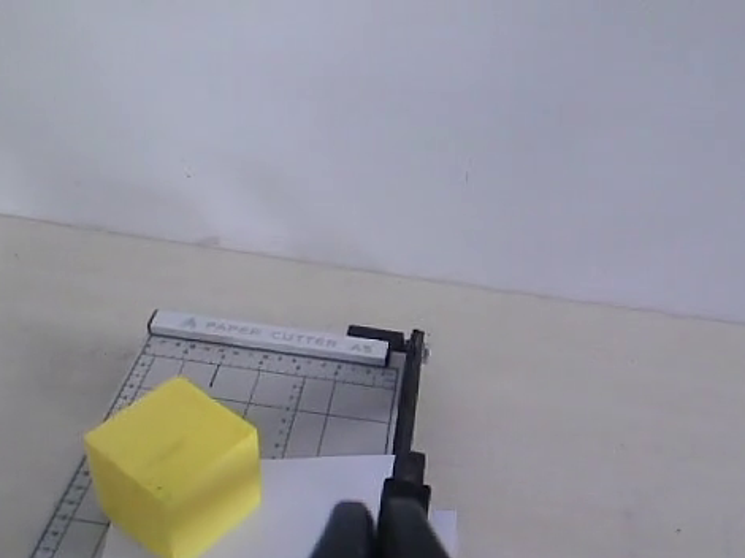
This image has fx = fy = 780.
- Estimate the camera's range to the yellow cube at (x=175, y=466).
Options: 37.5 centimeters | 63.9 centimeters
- 37.5 centimeters
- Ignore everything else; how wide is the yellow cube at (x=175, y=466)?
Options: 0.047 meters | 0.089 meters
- 0.089 meters
